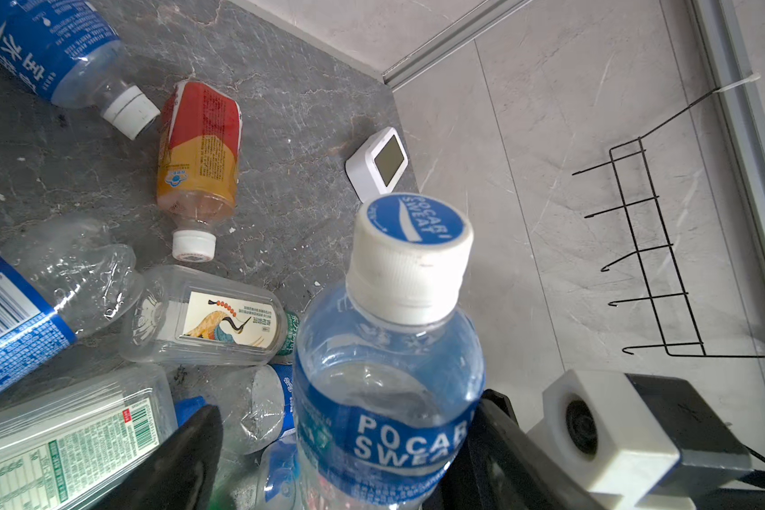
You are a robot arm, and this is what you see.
1. Should you shift left or right to be lined up with the white digital clock at <378, 163>?
Right
2. In a straight line, how far is the blue-labelled bottle at <360, 439> from the fingertips?
Roughly 0.016 m
